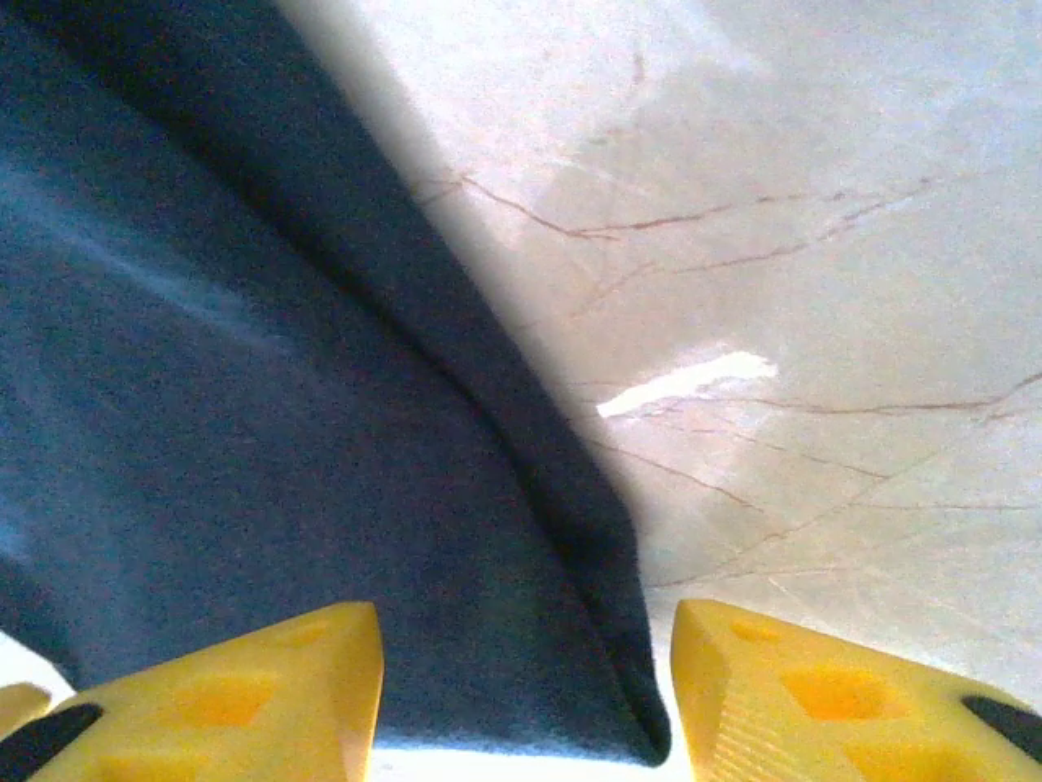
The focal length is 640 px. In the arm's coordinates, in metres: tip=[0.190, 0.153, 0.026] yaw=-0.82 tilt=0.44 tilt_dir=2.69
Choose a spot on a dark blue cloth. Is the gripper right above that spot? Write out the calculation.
Dark blue cloth: at (272, 414)
Where the gripper would land: (545, 589)
Gap right in the image: about -0.051 m
Gap up in the image: about 0.017 m
Image right, in the arm's axes = (cos(yaw), sin(yaw)) = (cos(-0.82), sin(-0.82)) = (0.682, -0.731)
Image up, in the arm's axes = (-sin(yaw), cos(yaw)) = (0.731, 0.682)
Move = gap right * image right + gap up * image up = -0.051 * (0.682, -0.731) + 0.017 * (0.731, 0.682) = (-0.022, 0.049) m
Target = tip + move = (0.190, 0.153) + (-0.022, 0.049) = (0.168, 0.202) m
Distance to move = sqrt((-0.022)^2 + 0.049^2) = 0.054 m
Lined up (within 0.02 m)? 0.054 >= 0.02, so no
